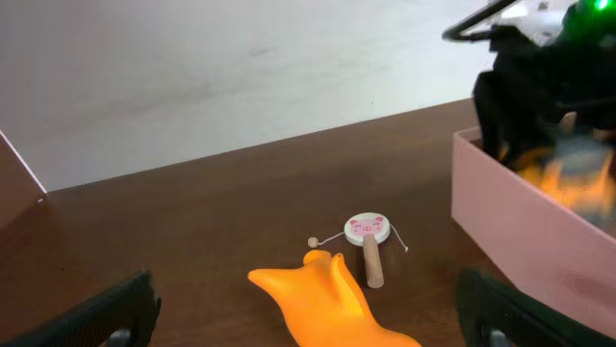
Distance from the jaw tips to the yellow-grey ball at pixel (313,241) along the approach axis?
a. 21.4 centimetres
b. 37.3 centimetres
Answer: a
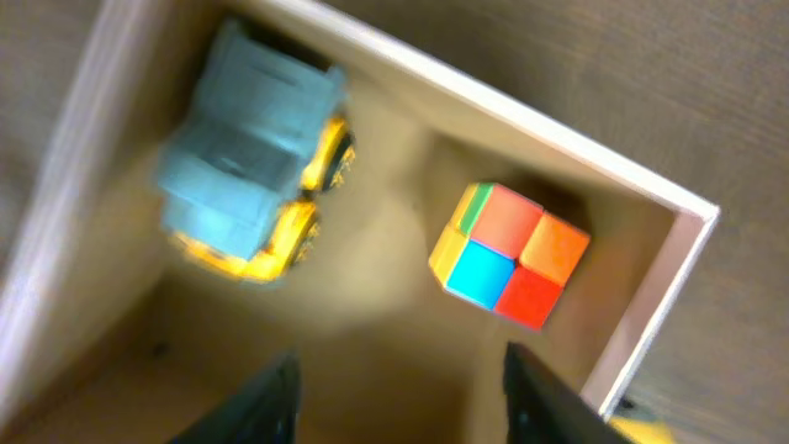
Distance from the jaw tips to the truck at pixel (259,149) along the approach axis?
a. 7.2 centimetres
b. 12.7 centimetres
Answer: a
